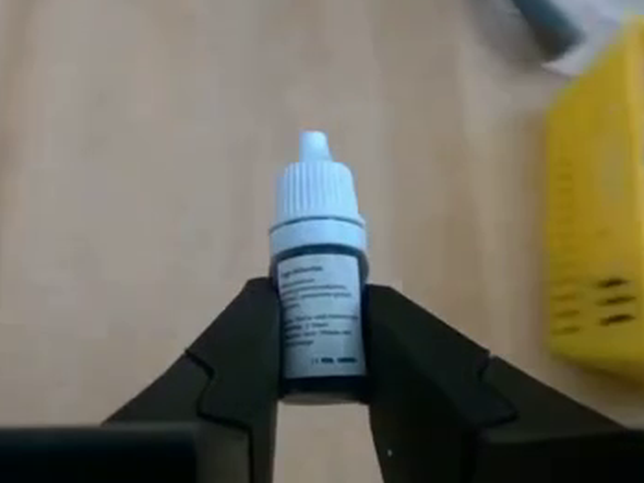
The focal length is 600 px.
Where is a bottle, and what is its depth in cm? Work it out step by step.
Position in the image: (318, 233)
Edges: (271, 269), (365, 264)
Size in pixels = √((365 − 271)² + (269 − 264)²) = 94 px
Physical size ≈ 1.6 cm
Depth = focal length × physical size / size in pixels = 600 × 1.6 / 94 = 10.2 cm
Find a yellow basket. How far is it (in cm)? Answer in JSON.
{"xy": [606, 325], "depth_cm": 21.7}
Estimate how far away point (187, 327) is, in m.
0.188
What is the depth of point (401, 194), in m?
0.242
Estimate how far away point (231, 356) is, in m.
0.074
